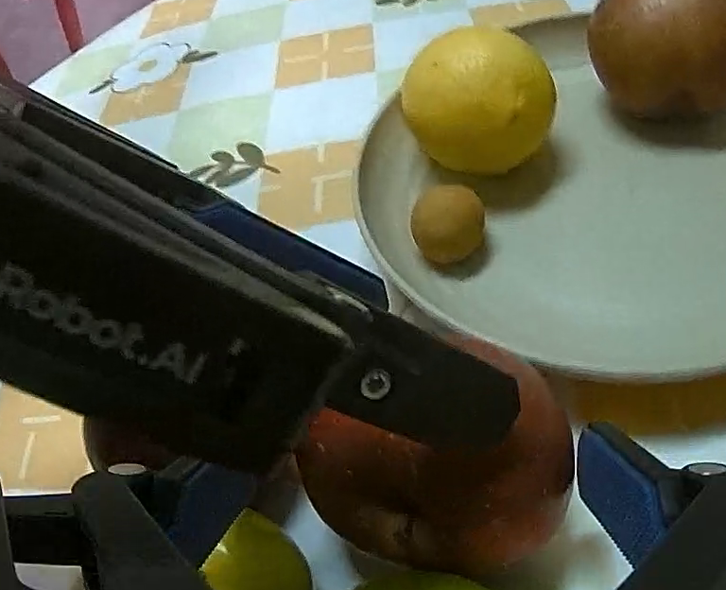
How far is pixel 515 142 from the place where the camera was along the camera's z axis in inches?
9.31

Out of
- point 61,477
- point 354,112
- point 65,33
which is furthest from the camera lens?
point 65,33

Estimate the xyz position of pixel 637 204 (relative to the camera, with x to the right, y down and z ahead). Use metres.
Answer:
(0.098, -0.032, 0.239)

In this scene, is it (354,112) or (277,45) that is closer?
(354,112)

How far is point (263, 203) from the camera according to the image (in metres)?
0.294

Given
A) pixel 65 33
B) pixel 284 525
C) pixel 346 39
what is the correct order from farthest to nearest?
pixel 65 33, pixel 346 39, pixel 284 525

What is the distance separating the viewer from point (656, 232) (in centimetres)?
22.8

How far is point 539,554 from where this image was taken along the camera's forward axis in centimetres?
17.4

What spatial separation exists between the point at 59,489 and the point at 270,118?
0.200m

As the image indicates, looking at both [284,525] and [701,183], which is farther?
[701,183]

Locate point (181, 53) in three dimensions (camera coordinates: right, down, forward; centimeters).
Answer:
(-11.4, -14.8, 41.0)

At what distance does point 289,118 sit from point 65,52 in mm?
676

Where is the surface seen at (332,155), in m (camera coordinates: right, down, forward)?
(-0.014, -0.061, 0.306)

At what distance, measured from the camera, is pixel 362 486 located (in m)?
0.147

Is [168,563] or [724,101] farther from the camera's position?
[724,101]

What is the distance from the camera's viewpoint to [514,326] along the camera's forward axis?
21.8 cm

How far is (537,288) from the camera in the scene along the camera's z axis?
0.227m

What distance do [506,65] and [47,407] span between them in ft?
0.687

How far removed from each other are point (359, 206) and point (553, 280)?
6.9 centimetres

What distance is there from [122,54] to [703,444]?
1.364 ft

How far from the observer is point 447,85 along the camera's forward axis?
9.21 inches

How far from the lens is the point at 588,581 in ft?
0.544

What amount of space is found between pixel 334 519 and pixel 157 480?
0.207 ft
